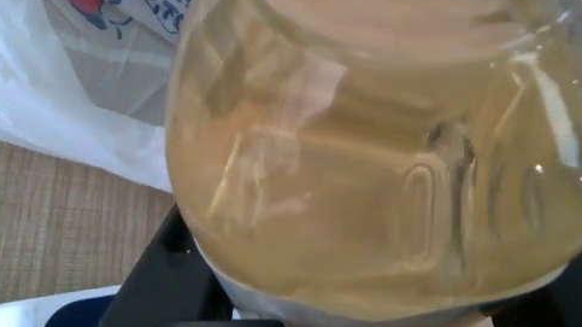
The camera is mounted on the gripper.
The spot at (121, 212) appears at a camera distance of 9 inches.
Along the camera's viewing axis, the spot at (64, 11) is 10 inches out.
Comparing the spot at (117, 106) with the spot at (40, 30), the object at greater depth is the spot at (117, 106).
The nearer to the camera, of the spot at (111, 278) and the spot at (139, 97), is the spot at (111, 278).
The spot at (34, 273) has a depth from the camera of 8 inches.
The spot at (40, 30) and the spot at (117, 106) are 3 inches apart.
The segment joining the spot at (34, 273) and the spot at (139, 97) has a length of 5 inches.
